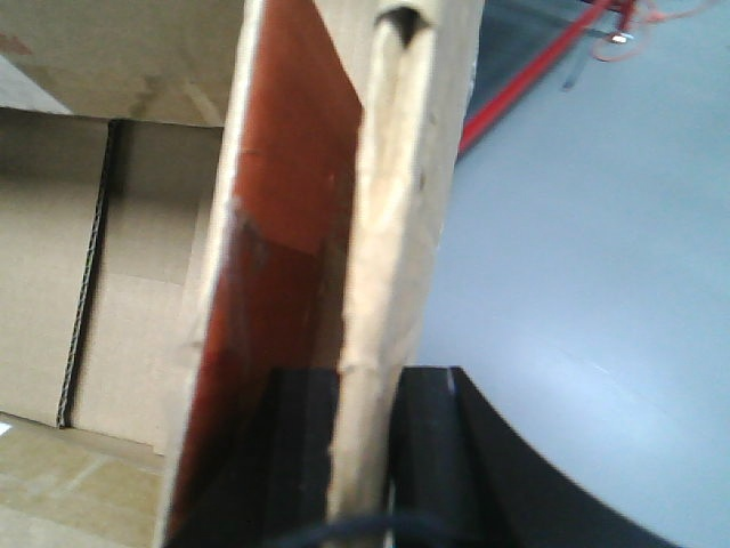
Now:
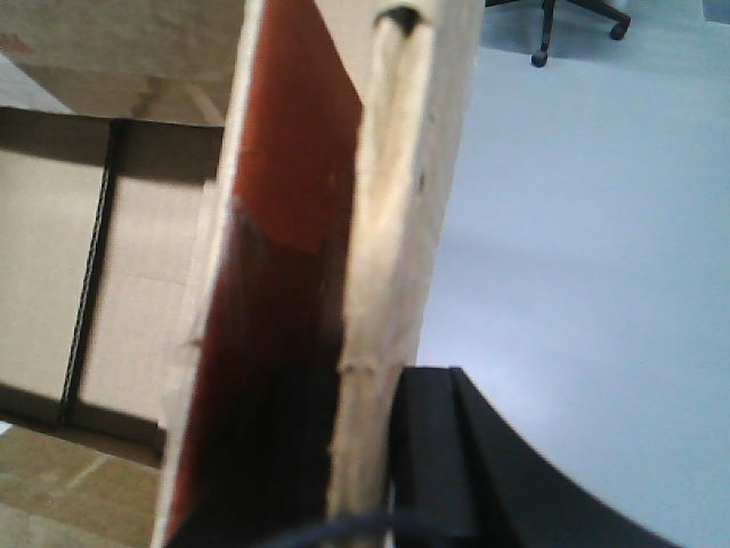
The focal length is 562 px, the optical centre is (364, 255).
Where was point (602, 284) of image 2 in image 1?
[602, 284]
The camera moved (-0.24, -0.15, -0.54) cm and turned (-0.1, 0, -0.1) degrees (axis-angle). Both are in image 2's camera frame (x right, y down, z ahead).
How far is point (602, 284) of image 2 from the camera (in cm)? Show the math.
Same point in image 1: (602, 284)
Lens distortion: small
Corrected for the turn = (602, 284) rotated by (0.1, 0, 0.1) degrees = (602, 283)
Disparity in y = 283 - 284 = -1 px, too small to triangulate
Depth by eye ≈ 117.8 cm
